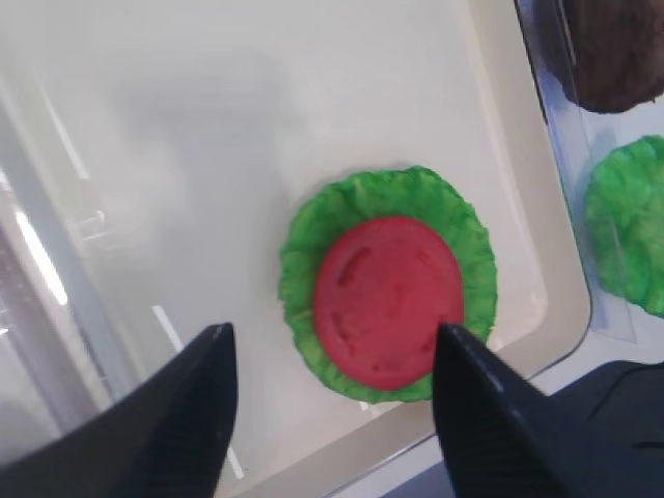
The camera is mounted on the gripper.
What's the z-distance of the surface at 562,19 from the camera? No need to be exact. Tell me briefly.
The camera is separated from the surface at 562,19 by 0.26 m.
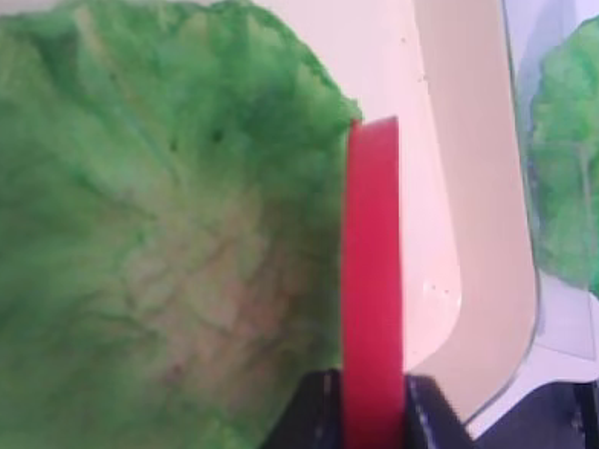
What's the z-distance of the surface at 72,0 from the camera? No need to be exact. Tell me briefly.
The camera is separated from the surface at 72,0 by 0.13 m.
